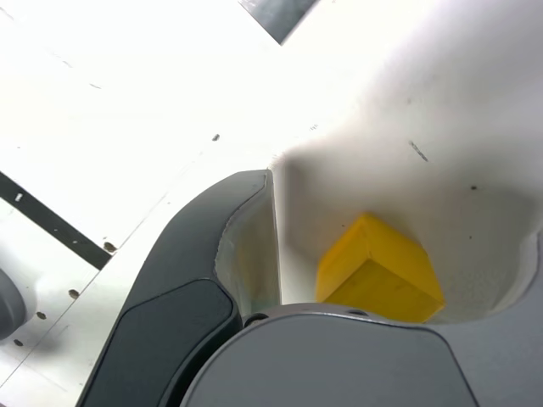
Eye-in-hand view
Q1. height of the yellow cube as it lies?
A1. About 4.4 centimeters.

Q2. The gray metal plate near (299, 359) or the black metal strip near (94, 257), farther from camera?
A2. The black metal strip.

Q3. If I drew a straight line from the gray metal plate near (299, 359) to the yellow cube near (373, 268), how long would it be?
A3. About 8.7 centimeters.

